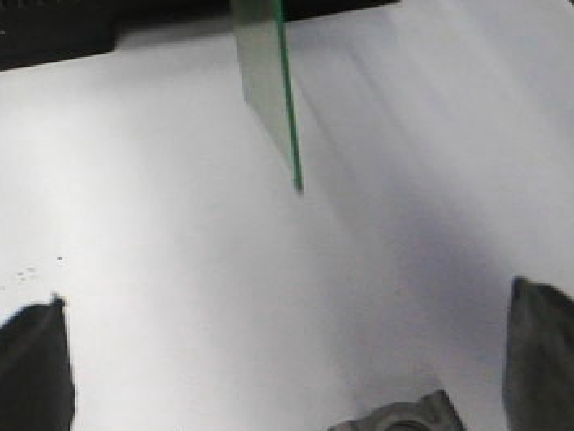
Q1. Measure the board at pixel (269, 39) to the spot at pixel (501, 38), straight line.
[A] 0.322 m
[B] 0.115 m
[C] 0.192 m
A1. A

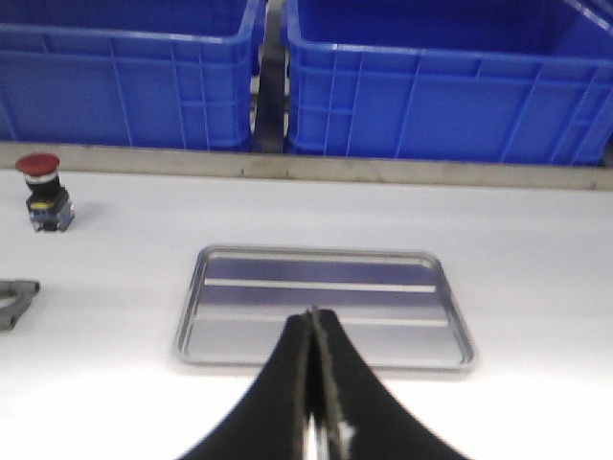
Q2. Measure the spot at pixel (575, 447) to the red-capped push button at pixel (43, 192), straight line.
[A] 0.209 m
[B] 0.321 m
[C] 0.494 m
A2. C

